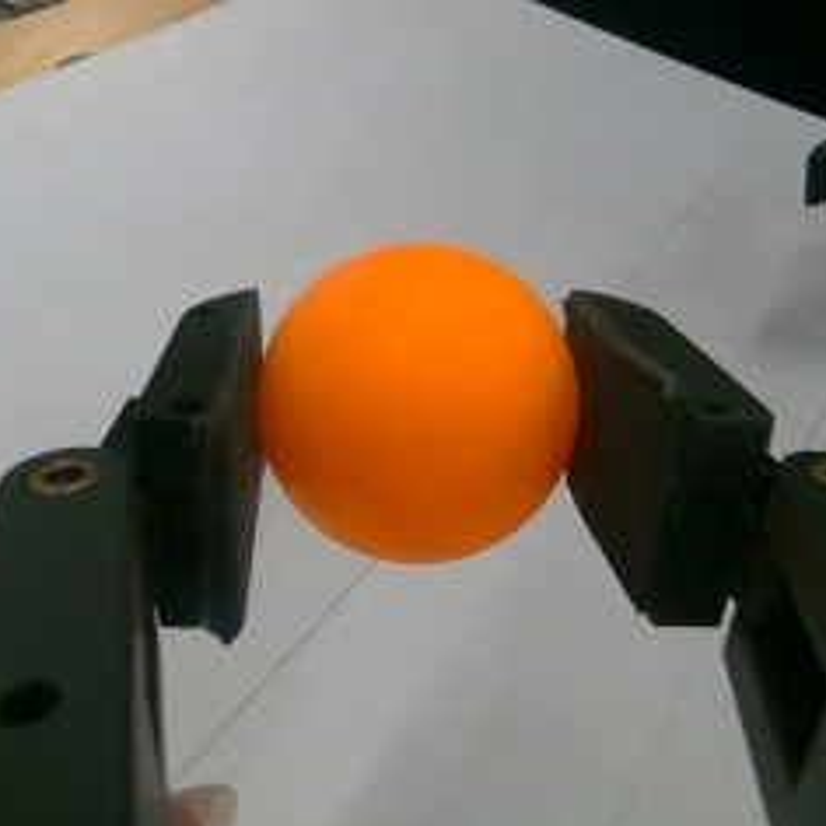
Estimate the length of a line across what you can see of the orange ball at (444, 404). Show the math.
Real size: about 4.2 cm
Endpoints: (260, 404), (575, 404)
Size in pixels = 575 - 260 = 315 px
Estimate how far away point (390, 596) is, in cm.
22.6
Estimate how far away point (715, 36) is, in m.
0.906
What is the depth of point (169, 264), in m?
0.309
